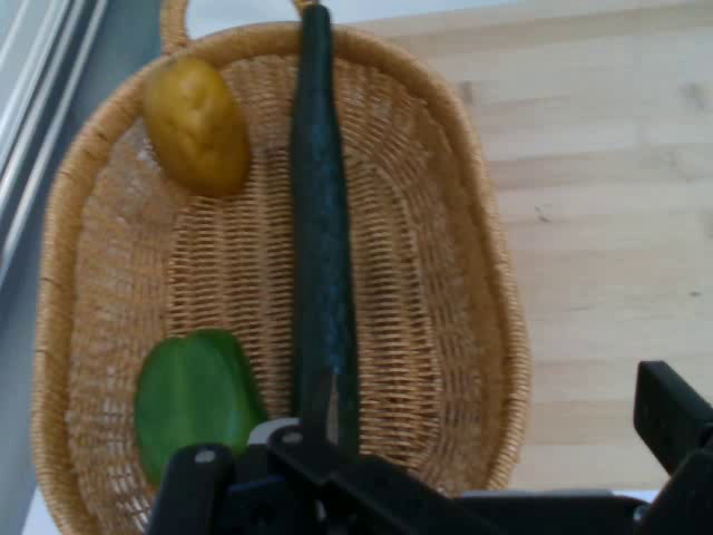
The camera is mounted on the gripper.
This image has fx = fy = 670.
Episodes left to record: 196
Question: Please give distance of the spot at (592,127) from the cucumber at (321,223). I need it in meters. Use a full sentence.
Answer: distance from the spot at (592,127) to the cucumber at (321,223) is roughly 0.206 m

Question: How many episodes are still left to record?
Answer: 196 episodes

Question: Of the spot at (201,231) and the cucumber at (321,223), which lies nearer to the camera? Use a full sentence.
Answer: From the camera's viewpoint, the closer of the spot at (201,231) and the cucumber at (321,223) is the cucumber at (321,223).

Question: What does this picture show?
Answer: It shows a gripper's-eye view of a woven basket containing a cucumber, a green pepper and a yellow-brown item, set beside a light wooden surface.

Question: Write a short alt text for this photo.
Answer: A wicker basket on a wooden surface holds a few pieces of produce, with a black gripper in the foreground.

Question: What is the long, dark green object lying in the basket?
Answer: A cucumber

